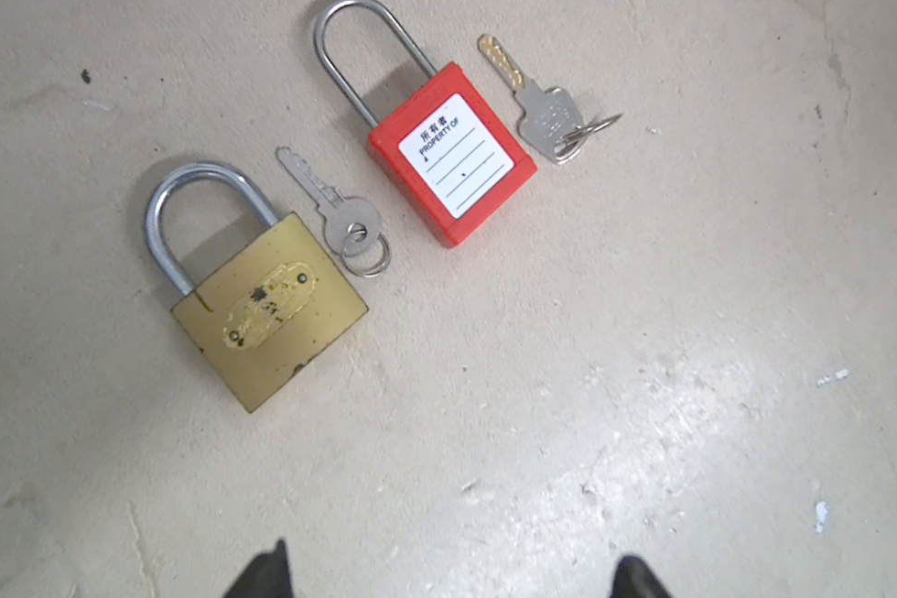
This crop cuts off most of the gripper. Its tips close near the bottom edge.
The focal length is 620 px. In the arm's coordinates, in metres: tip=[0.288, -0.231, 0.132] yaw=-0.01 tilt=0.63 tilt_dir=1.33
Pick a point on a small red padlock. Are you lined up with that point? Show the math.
Small red padlock: at (452, 155)
Spot straight below the gripper: (387, 456)
Gap right in the image: about 0.018 m
Gap up in the image: about 0.093 m
Image right, in the arm's axes = (cos(yaw), sin(yaw)) = (cos(-0.01), sin(-0.01)) = (1.000, -0.010)
Image up, in the arm's axes = (-sin(yaw), cos(yaw)) = (0.010, 1.000)
Move = gap right * image right + gap up * image up = 0.018 * (1.000, -0.010) + 0.093 * (0.010, 1.000) = (0.019, 0.093) m
Goal = tip + move = (0.288, -0.231) + (0.019, 0.093) = (0.307, -0.138) m
Distance to move = sqrt(0.019^2 + 0.093^2) = 0.095 m
Lined up (within 0.02 m)? 0.095 >= 0.02, so no
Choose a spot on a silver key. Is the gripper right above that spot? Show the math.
Silver key: at (349, 216)
Spot straight below the gripper: (387, 456)
Gap right in the image: about -0.015 m
Gap up in the image: about 0.077 m
Image right, in the arm's axes = (cos(yaw), sin(yaw)) = (cos(-0.01), sin(-0.01)) = (1.000, -0.010)
Image up, in the arm's axes = (-sin(yaw), cos(yaw)) = (0.010, 1.000)
Move = gap right * image right + gap up * image up = -0.015 * (1.000, -0.010) + 0.077 * (0.010, 1.000) = (-0.014, 0.077) m
Goal = tip + move = (0.288, -0.231) + (-0.014, 0.077) = (0.274, -0.154) m
Distance to move = sqrt((-0.014)^2 + 0.077^2) = 0.078 m
Lined up (within 0.02 m)? 0.078 >= 0.02, so no
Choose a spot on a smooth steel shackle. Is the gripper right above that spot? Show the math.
Smooth steel shackle: at (208, 170)
Spot straight below the gripper: (387, 456)
Gap right in the image: about -0.061 m
Gap up in the image: about 0.088 m
Image right, in the arm's axes = (cos(yaw), sin(yaw)) = (cos(-0.01), sin(-0.01)) = (1.000, -0.010)
Image up, in the arm's axes = (-sin(yaw), cos(yaw)) = (0.010, 1.000)
Move = gap right * image right + gap up * image up = -0.061 * (1.000, -0.010) + 0.088 * (0.010, 1.000) = (-0.060, 0.089) m
Goal = tip + move = (0.288, -0.231) + (-0.060, 0.089) = (0.228, -0.142) m
Distance to move = sqrt((-0.060)^2 + 0.089^2) = 0.107 m
Lined up (within 0.02 m)? 0.107 >= 0.02, so no
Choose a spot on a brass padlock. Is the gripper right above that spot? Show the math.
Brass padlock: at (275, 303)
Spot straight below the gripper: (387, 456)
Gap right in the image: about -0.036 m
Gap up in the image: about 0.048 m
Image right, in the arm's axes = (cos(yaw), sin(yaw)) = (cos(-0.01), sin(-0.01)) = (1.000, -0.010)
Image up, in the arm's axes = (-sin(yaw), cos(yaw)) = (0.010, 1.000)
Move = gap right * image right + gap up * image up = -0.036 * (1.000, -0.010) + 0.048 * (0.010, 1.000) = (-0.036, 0.048) m
Goal = tip + move = (0.288, -0.231) + (-0.036, 0.048) = (0.252, -0.183) m
Distance to move = sqrt((-0.036)^2 + 0.048^2) = 0.060 m
Lined up (within 0.02 m)? 0.060 >= 0.02, so no
